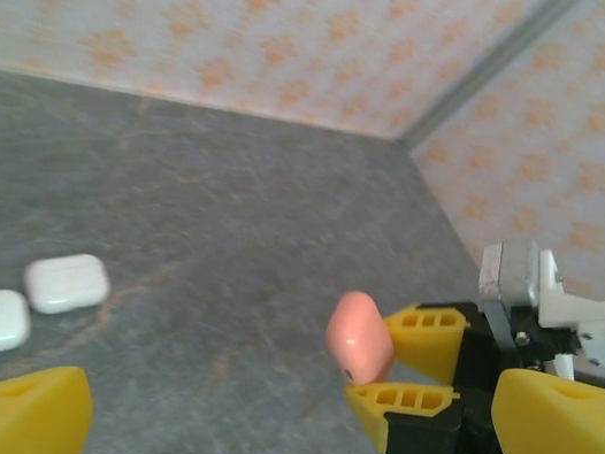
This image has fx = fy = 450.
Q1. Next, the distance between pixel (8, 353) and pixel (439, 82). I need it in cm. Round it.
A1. 79 cm

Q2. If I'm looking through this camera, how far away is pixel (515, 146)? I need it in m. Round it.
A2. 0.81 m

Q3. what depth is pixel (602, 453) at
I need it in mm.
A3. 66 mm

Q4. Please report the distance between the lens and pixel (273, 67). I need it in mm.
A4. 639 mm

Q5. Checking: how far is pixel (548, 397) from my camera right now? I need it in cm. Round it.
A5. 8 cm

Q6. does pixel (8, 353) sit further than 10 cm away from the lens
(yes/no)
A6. yes

